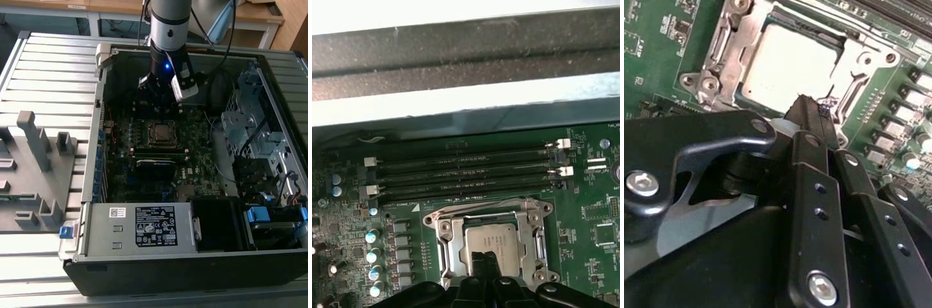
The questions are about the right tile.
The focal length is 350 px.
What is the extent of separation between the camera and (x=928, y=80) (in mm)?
182

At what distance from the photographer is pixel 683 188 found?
3.77 inches

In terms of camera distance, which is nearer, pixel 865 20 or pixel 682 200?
pixel 682 200

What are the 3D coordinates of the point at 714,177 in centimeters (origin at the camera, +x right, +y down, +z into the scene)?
(-1.9, 0.7, 10.8)

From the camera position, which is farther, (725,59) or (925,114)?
(925,114)

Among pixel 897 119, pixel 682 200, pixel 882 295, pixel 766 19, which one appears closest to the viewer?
pixel 882 295

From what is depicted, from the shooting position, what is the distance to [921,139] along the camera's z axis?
0.666ft

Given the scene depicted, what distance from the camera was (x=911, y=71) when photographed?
186 mm

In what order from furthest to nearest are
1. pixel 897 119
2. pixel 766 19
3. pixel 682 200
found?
pixel 897 119
pixel 766 19
pixel 682 200

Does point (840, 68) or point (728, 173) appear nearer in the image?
point (728, 173)

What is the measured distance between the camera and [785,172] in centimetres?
10.6

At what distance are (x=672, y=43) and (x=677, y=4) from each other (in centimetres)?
2.0

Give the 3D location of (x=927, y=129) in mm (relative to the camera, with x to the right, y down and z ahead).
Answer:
(88, -15, 205)

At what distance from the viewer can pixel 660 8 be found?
0.17 metres

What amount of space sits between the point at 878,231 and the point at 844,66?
11.2cm

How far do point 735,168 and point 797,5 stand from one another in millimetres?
100

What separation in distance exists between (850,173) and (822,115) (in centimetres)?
4.1

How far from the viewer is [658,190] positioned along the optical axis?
0.07 metres

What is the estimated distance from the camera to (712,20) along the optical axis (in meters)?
0.17

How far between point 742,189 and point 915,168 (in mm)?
147

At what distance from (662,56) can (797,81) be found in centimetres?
7.3

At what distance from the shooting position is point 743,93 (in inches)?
7.38

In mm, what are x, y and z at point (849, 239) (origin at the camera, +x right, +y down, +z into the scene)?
(18, 22, 90)
